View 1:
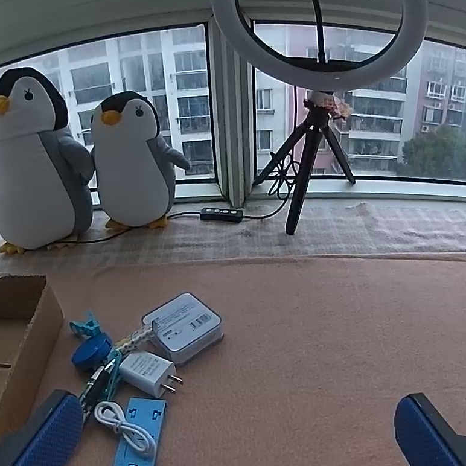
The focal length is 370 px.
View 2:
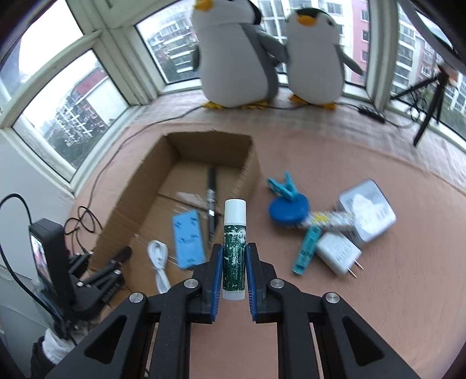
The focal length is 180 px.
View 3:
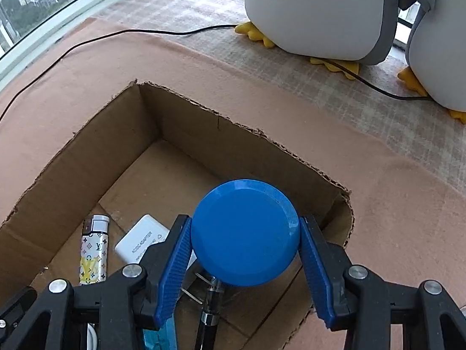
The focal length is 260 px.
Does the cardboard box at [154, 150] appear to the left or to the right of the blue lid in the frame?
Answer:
left
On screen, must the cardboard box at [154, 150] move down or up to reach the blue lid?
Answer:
down
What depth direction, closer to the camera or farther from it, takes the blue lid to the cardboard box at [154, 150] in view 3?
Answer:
farther
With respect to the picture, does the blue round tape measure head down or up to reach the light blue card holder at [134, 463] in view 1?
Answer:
down
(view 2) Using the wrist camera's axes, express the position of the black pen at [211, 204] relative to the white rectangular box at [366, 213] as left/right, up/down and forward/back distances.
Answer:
left 18.8 cm; up 1.0 cm; forward 6.5 cm
